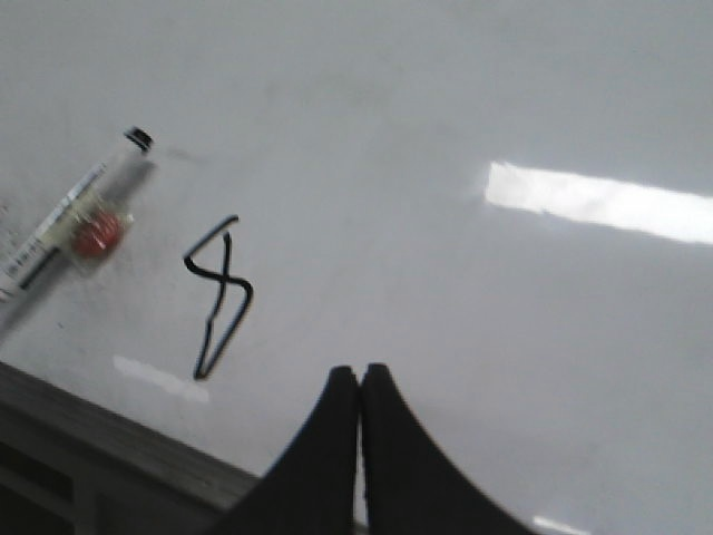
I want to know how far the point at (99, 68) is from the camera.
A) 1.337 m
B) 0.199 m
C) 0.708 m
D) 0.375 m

D)

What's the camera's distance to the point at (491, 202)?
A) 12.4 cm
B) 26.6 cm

B)

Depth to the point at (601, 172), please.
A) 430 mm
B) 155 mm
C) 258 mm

C)

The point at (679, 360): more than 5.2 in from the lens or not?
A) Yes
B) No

A)

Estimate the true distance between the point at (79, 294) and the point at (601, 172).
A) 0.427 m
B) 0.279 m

B)

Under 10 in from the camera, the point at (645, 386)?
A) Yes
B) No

A)

